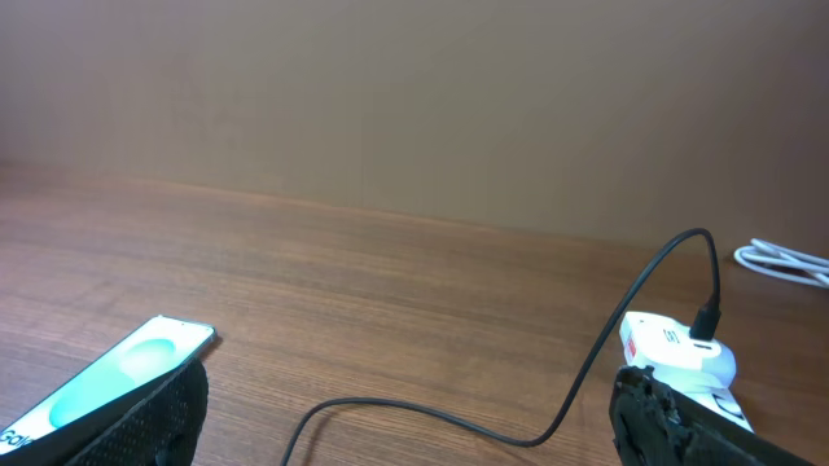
**From the wrist camera view, is the phone at x=169, y=341 on the gripper's left side? Write 1 for yes and 0 for no.**
1

**What's the z-distance of the phone at x=169, y=341 from the camera?**
35.3 centimeters

